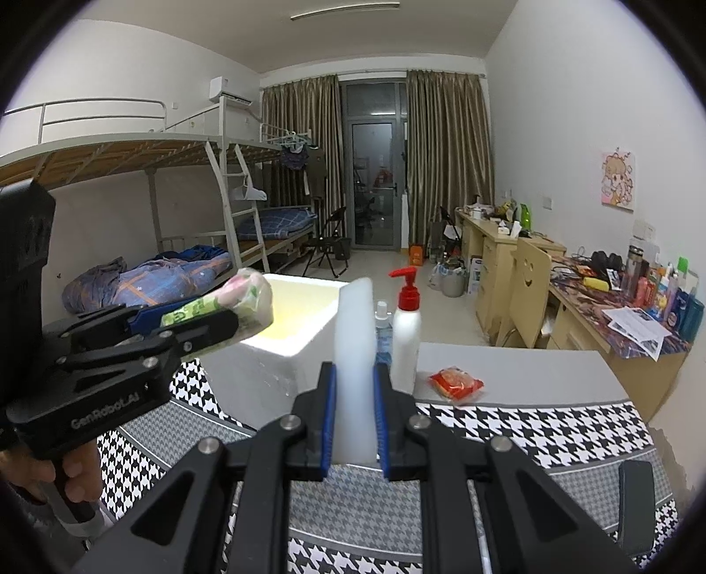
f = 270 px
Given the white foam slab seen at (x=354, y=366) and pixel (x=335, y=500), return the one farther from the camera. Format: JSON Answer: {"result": "pixel (x=335, y=500)"}
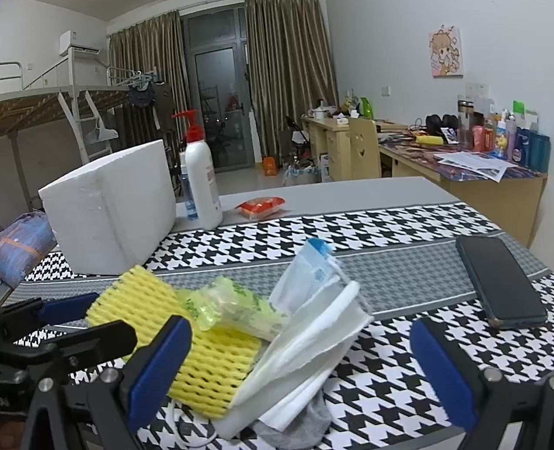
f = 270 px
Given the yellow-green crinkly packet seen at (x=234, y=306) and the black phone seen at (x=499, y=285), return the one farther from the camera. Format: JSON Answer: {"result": "black phone"}
